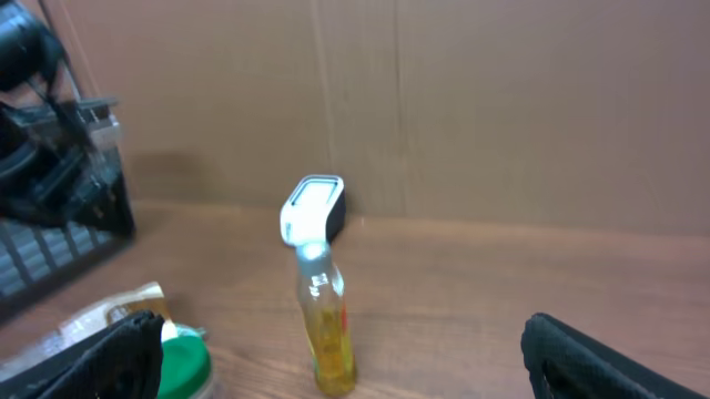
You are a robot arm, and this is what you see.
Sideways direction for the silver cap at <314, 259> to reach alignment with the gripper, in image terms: right.
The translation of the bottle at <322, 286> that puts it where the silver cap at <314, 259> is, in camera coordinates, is 0.2 inches left, 1.0 inches up and 0.3 inches back.
